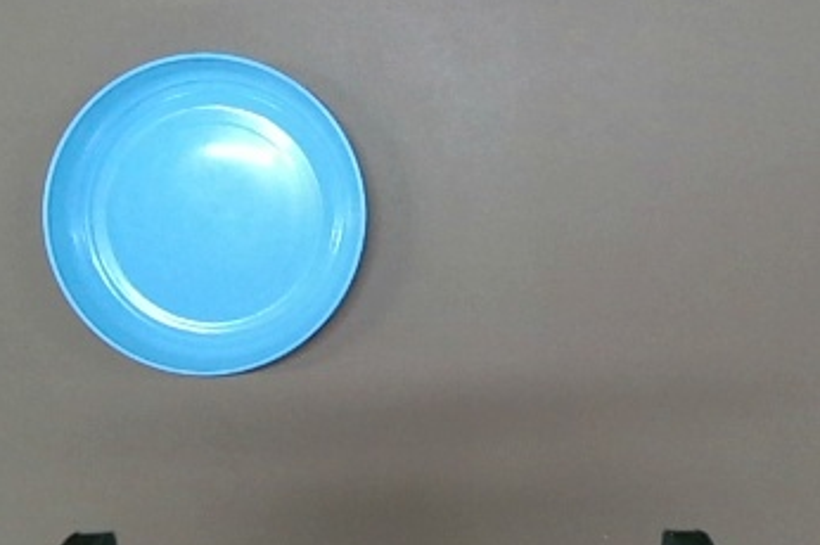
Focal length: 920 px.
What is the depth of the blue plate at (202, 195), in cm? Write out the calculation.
Real size: about 19.7 cm
Edges: (43, 214), (366, 214)
Size in the image = 366 - 43 = 323 px
Distance = focal length * real size / size in the image = 920 * 19.7 / 323 = 56.1 cm
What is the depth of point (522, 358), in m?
0.589
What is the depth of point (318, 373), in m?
0.587
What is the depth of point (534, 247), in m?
0.588
